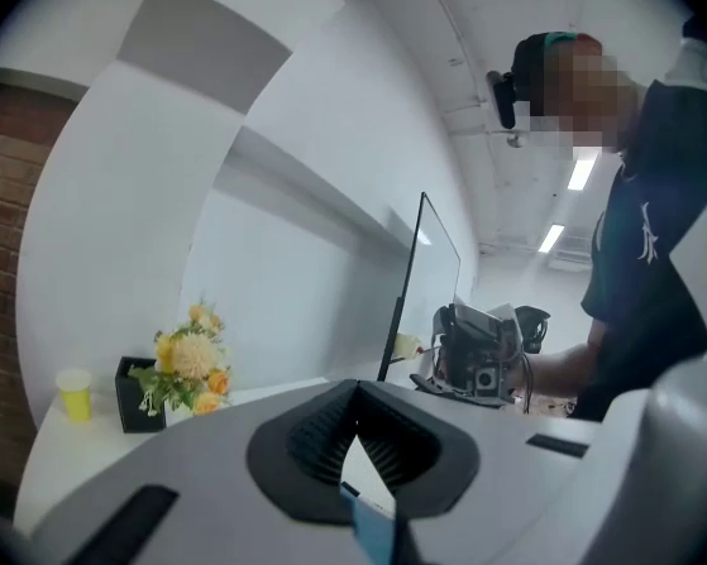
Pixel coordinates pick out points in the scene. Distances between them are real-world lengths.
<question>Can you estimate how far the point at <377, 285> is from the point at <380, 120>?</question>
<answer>97.2 cm.</answer>
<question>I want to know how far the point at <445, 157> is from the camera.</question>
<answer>178.5 cm.</answer>
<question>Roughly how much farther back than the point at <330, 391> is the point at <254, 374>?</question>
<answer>58.3 cm.</answer>
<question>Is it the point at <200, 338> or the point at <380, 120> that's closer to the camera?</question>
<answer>The point at <200, 338>.</answer>
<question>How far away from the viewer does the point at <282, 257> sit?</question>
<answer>72.4 cm.</answer>
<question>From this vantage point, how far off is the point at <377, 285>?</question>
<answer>125.5 cm.</answer>
